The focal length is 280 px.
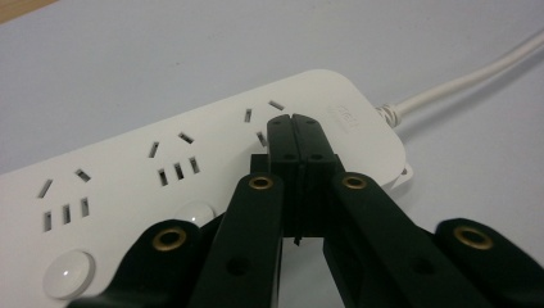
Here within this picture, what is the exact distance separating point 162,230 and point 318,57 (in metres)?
0.16

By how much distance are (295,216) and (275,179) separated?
1.6 centimetres

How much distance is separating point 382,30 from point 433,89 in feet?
0.28

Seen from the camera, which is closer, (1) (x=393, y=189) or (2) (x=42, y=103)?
(1) (x=393, y=189)

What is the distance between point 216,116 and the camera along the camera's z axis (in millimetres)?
123

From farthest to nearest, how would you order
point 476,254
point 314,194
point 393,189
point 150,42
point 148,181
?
1. point 150,42
2. point 393,189
3. point 148,181
4. point 314,194
5. point 476,254

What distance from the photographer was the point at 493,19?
0.681ft

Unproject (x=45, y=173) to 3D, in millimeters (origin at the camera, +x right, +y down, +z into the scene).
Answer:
(-89, 8, 109)

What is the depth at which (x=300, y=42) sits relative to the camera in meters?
0.20

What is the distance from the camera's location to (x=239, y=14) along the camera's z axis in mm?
219

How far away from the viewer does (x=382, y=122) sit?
11.9 cm

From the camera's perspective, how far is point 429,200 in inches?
5.20

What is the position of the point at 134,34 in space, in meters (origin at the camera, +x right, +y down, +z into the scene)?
(-0.103, -0.090, 0.208)

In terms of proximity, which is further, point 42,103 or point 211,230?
point 42,103

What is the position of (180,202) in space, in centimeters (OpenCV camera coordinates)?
(-3.3, 1.8, 10.2)

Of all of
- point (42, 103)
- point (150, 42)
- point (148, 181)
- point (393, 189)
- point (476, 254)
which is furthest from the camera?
point (150, 42)

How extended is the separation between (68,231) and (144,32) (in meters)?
0.17

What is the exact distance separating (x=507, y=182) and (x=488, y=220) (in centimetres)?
2.5

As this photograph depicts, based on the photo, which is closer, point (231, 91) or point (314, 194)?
point (314, 194)

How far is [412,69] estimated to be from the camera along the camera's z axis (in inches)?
7.15

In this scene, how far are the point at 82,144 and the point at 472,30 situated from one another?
271mm

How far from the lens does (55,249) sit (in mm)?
93

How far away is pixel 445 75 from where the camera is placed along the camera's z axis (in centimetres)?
17.9
